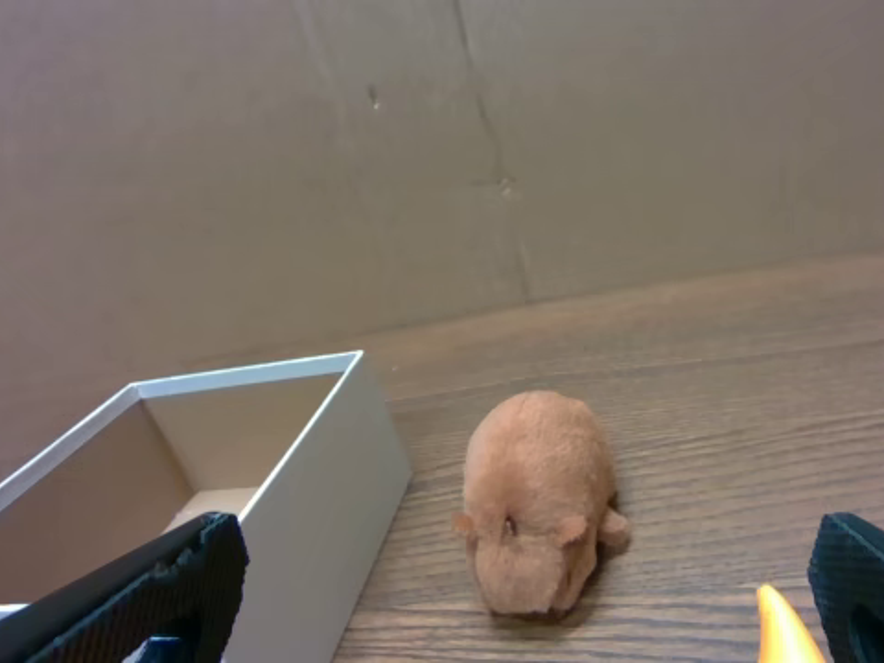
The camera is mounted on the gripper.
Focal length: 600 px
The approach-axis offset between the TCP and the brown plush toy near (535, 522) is 13.9 centimeters.
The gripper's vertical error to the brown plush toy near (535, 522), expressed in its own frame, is 12.1 centimeters down.
